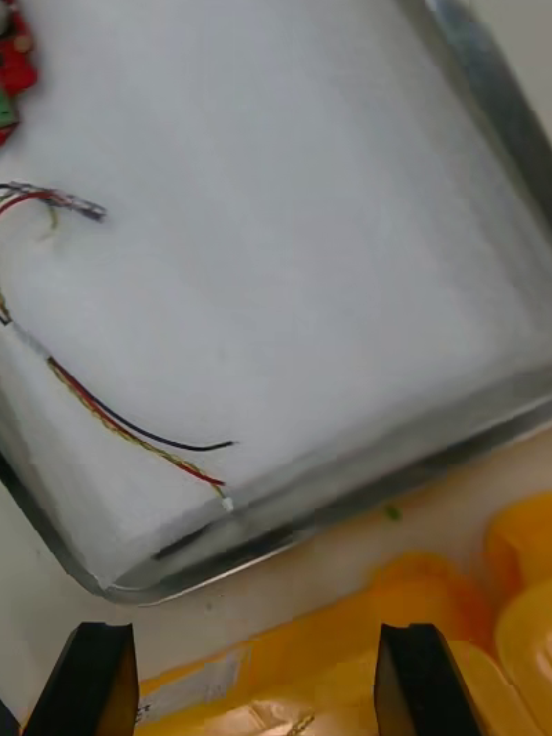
- estimated depth of point (64, 323) (metres): 0.251
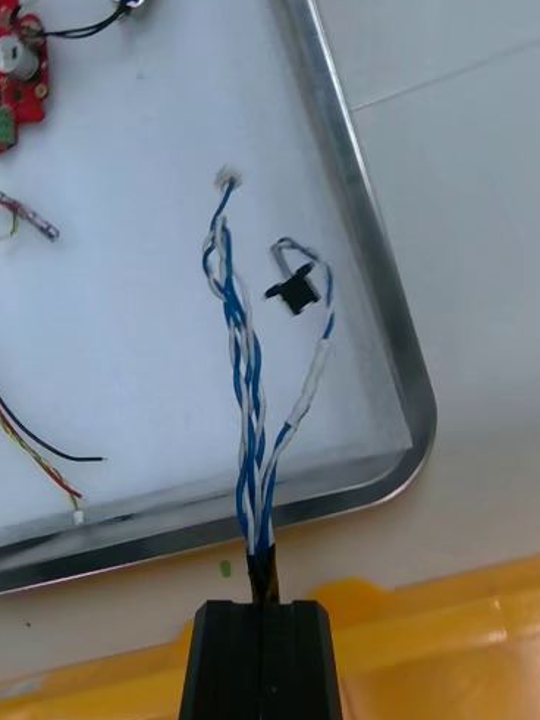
- estimated depth of point (391, 697) (metres): 0.275
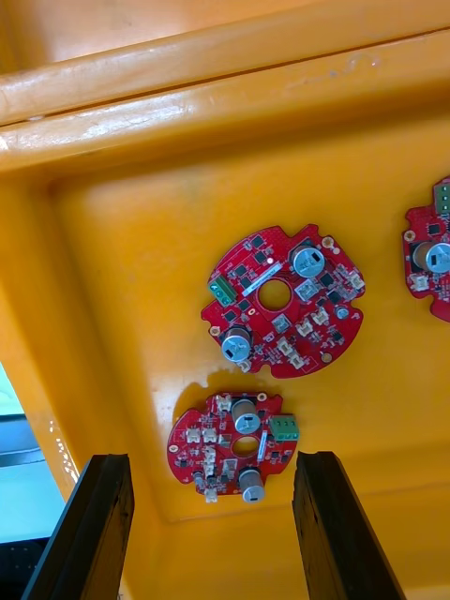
- estimated depth of point (63, 150) (metres): 0.138
